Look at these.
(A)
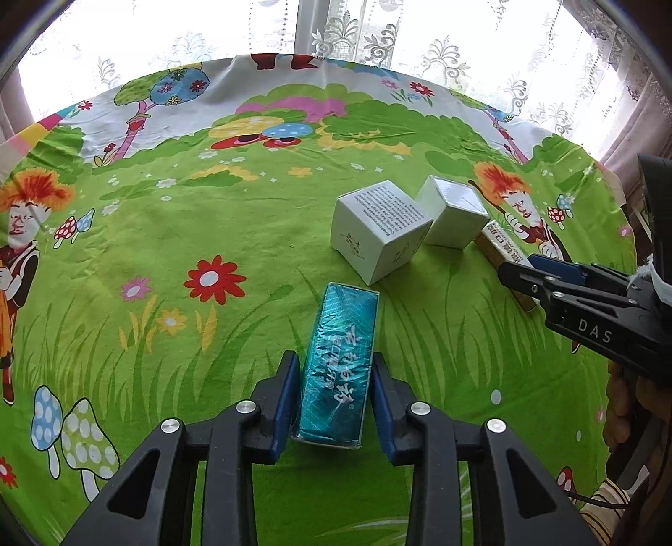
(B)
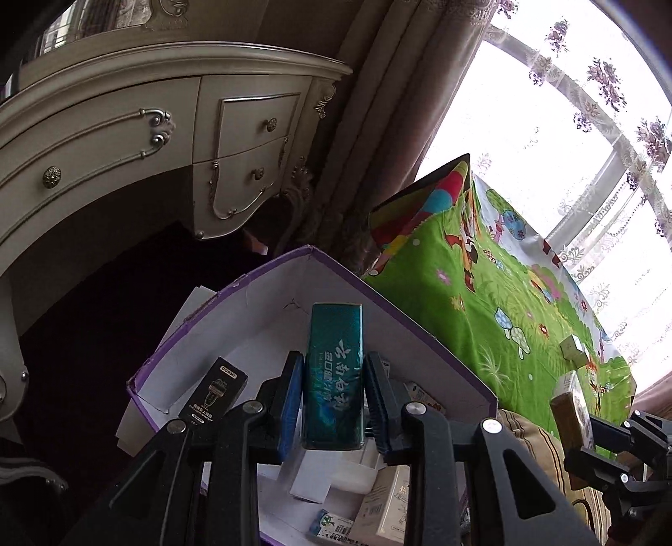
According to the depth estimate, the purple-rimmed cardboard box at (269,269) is 25.8 cm from the camera.
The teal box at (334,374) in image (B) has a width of 2.3 cm.
